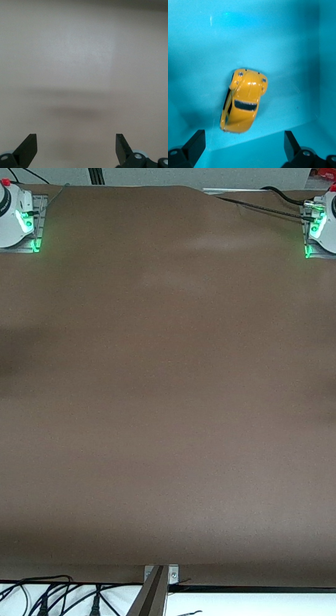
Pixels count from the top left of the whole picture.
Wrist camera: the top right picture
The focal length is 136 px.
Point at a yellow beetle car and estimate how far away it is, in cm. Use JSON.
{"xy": [243, 100], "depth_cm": 17.8}
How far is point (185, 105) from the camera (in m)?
0.20
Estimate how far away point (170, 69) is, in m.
0.17
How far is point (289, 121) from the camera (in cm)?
25.4
